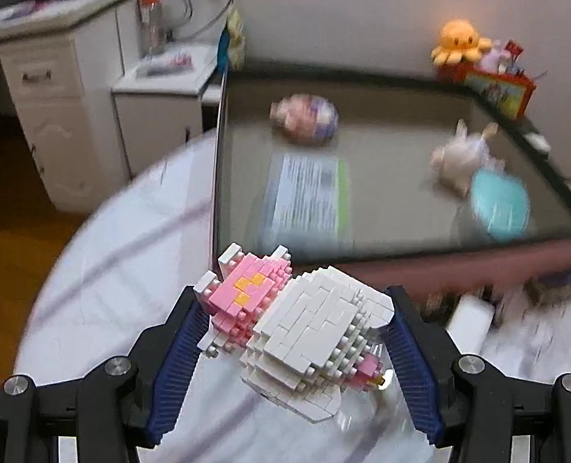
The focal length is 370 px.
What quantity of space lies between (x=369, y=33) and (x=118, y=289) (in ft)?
4.184

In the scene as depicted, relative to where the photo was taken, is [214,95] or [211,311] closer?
[211,311]

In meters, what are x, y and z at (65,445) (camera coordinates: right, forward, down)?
(-0.114, 0.143, 0.115)

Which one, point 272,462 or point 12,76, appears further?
point 12,76

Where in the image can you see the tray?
(394, 188)

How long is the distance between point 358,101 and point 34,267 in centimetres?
117.6

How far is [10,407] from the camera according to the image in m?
0.057

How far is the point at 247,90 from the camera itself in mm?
342

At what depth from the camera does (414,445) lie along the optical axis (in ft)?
0.535

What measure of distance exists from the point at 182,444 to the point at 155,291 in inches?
3.83

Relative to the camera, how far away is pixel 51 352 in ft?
0.588

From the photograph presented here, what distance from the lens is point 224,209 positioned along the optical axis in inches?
8.98

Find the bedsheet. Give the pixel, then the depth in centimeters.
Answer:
(203,451), 15.7 centimeters

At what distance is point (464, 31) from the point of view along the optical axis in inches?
38.25

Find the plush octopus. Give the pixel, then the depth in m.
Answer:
(459,40), 0.988 m

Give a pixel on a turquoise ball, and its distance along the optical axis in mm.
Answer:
(499, 204), 241 mm

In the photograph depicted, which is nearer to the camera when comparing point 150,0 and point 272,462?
point 272,462

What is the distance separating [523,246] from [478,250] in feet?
0.128

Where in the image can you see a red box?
[502,90]

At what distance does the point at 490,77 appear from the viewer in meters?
1.018

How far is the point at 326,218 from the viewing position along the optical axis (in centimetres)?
22.7

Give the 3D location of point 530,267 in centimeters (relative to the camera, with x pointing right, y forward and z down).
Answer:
(17.1, 21.8, 2.9)
